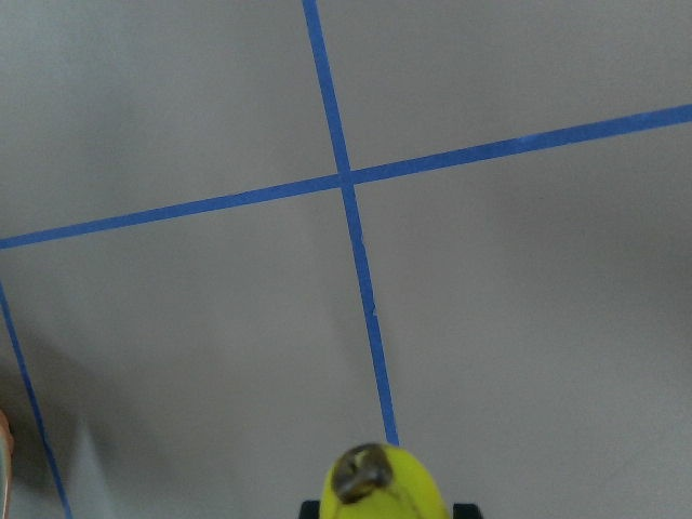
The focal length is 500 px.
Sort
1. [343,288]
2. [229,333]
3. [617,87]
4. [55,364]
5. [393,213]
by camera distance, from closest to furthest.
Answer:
1. [617,87]
2. [393,213]
3. [343,288]
4. [229,333]
5. [55,364]

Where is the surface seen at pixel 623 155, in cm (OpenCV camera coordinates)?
(17.1, -6.3, 30.7)

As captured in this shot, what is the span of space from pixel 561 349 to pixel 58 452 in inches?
20.86

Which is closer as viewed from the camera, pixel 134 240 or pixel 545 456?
pixel 545 456

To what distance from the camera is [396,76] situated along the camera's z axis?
34.2cm

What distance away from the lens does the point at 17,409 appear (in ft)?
1.824

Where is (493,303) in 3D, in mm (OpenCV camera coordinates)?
(104, 32, 353)

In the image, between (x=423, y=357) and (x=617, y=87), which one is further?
(x=423, y=357)

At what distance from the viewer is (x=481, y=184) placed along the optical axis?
338mm

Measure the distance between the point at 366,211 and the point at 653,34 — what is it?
0.678 ft

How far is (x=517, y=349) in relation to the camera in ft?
1.162

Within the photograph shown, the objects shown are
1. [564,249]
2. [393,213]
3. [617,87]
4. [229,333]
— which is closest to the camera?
[617,87]

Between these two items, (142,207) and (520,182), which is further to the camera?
(142,207)

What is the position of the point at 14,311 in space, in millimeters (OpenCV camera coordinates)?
(-349, 57, 523)

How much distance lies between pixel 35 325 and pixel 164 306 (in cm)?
17.3

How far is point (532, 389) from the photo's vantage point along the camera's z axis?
357 mm

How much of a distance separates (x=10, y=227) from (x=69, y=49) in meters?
0.193

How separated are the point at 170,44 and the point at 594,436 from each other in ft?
1.416

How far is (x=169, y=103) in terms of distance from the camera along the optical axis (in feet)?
1.331

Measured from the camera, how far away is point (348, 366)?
0.403m

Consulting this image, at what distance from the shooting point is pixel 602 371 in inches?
13.30

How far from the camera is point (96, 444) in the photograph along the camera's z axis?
20.63 inches

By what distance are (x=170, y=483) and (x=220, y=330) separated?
187mm
